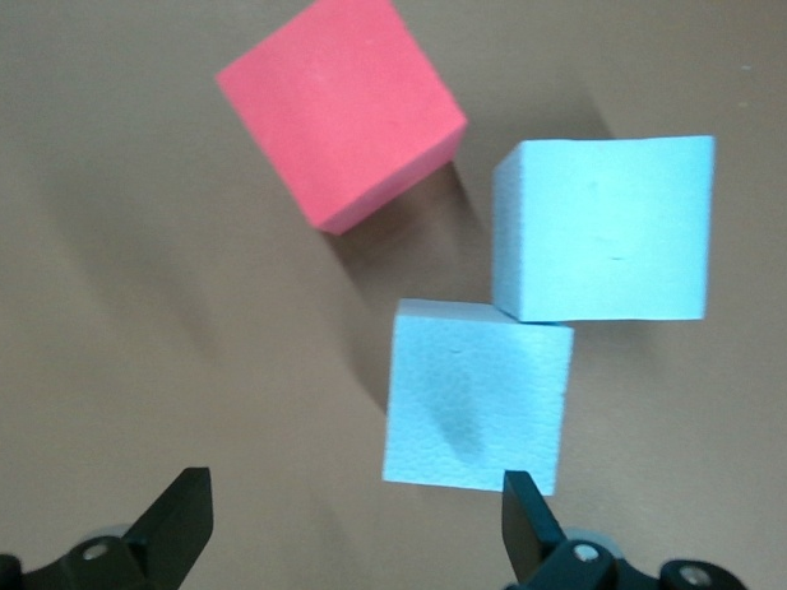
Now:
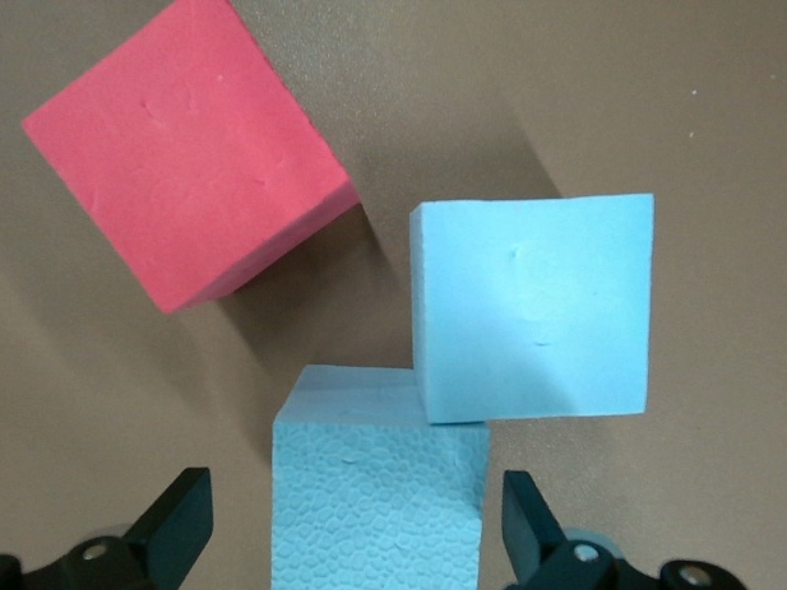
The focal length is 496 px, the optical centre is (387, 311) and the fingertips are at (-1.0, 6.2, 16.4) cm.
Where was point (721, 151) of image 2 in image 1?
[767, 117]
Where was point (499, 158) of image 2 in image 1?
[572, 123]
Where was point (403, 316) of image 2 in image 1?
[484, 259]
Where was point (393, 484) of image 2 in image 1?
[490, 371]
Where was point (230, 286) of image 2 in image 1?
[359, 213]
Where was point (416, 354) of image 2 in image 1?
[499, 282]
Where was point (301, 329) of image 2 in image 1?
[397, 269]
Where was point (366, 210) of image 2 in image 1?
[457, 168]
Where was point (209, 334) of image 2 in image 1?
[321, 272]
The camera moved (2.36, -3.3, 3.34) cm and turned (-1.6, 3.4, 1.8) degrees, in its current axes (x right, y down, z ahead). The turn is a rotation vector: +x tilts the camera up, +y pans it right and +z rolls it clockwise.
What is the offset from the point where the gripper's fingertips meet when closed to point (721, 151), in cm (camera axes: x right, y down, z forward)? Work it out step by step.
In image 1: (767, 117)
Lens distortion: small
Corrected for the turn = (767, 117) rotated by (1.6, -3.4, -1.8) degrees = (720, 98)
Disparity in y = 98 - 151 = -53 px
Pixels from centre = 98 - 311 = -213 px
Depth = (focal length * move down - pixels from centre * move ahead) / disparity = (496 * (-3.3) - (-213) * 3.34) / (-53) = (-1636.8 - (-711.42)) / (-53) = -925.38 / (-53) = 17.5 cm
Right of the camera = (x - centre x) * depth / focal length = (721 - 387) * 17.5 / 496 = 11.8 cm
Down from the camera = (y - centre y) * depth / focal length = (151 - 311) * 17.5 / 496 = -5.6 cm
From the fingertips = (right, down, depth) - fingertips = (11.8, -5.6, 17.5) - (-1.0, 6.2, 16.4) = (12.8, -11.8, 1.1) cm
If I closed now, would that point be between the fingertips? no
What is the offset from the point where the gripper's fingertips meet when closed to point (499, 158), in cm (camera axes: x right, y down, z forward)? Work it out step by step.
In image 1: (572, 123)
Lens distortion: small
Corrected for the turn = (572, 123) rotated by (1.6, -3.4, -1.8) degrees = (535, 106)
Disparity in y = 106 - 158 = -52 px
Pixels from centre = 106 - 311 = -205 px
Depth = (focal length * move down - pixels from centre * move ahead) / disparity = (496 * (-3.3) - (-205) * 3.34) / (-52) = (-1636.8 - (-684.7)) / (-52) = -952.1 / (-52) = 18.3 cm
Right of the camera = (x - centre x) * depth / focal length = (499 - 387) * 18.3 / 496 = 4.1 cm
Down from the camera = (y - centre y) * depth / focal length = (158 - 311) * 18.3 / 496 = -5.6 cm
From the fingertips = (right, down, depth) - fingertips = (4.1, -5.6, 18.3) - (-1.0, 6.2, 16.4) = (5.1, -11.8, 1.9) cm
If I closed now, would that point be between the fingertips? no
